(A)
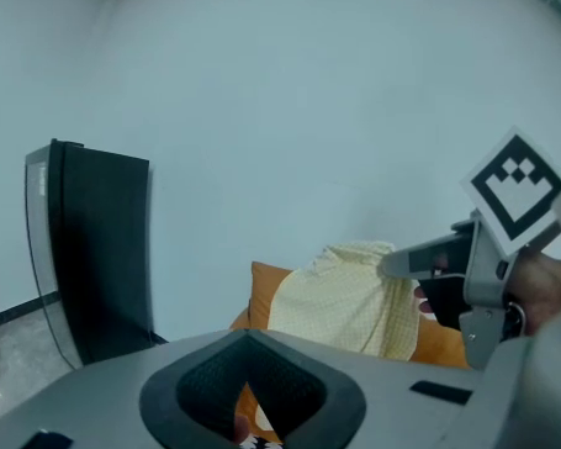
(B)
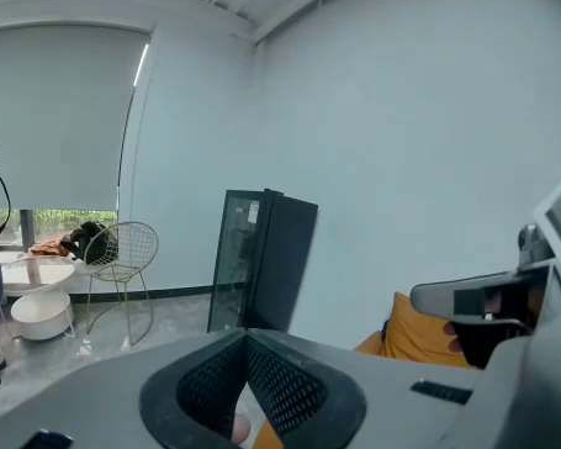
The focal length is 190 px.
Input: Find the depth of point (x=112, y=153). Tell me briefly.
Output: Close to 1061 millimeters.
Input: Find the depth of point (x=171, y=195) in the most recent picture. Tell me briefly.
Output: About 1359 millimeters.
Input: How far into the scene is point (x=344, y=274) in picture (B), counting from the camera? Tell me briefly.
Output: 960 millimeters.
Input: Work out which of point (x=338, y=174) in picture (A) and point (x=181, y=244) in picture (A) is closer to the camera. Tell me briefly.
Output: Point (x=338, y=174) in picture (A) is nearer.
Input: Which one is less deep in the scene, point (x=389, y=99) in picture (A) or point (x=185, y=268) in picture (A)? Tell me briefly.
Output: Point (x=389, y=99) in picture (A) is closest.
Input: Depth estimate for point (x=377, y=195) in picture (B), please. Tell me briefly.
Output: Depth: 871 millimeters.
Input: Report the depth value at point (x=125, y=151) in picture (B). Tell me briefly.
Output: 1062 millimeters or so.
